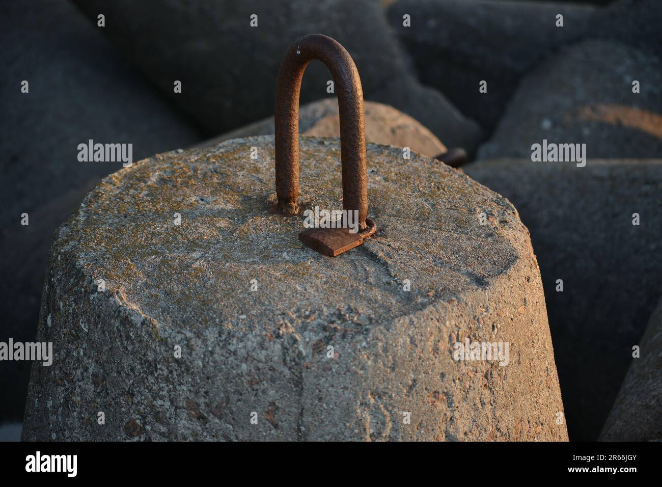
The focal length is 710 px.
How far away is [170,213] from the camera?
72.4 inches

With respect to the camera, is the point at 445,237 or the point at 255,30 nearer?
the point at 445,237

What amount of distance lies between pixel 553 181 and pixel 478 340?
162 cm

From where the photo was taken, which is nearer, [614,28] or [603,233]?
[603,233]

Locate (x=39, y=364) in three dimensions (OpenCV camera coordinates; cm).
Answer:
(-71, 29, 171)

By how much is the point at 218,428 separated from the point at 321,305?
0.32 meters

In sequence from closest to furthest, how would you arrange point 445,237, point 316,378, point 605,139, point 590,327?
1. point 316,378
2. point 445,237
3. point 590,327
4. point 605,139

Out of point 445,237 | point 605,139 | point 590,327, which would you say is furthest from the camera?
point 605,139

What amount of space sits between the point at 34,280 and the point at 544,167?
2.25 m

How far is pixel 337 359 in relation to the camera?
138 centimetres

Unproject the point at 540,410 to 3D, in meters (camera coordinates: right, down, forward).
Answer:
(0.50, 0.40, 1.68)

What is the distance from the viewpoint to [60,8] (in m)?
4.54

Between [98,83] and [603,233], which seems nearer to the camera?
[603,233]

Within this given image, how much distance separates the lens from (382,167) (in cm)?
215

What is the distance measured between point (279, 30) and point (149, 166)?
2212mm

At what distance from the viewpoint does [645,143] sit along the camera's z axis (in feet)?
12.8

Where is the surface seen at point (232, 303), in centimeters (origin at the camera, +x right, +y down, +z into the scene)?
(-20, 12, 148)

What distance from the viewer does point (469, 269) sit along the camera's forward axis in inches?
63.7

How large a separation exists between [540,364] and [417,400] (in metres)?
0.39

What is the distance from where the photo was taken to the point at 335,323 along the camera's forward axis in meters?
1.43

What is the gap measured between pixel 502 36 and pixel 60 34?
2.76 meters

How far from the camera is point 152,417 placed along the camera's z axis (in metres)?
1.46
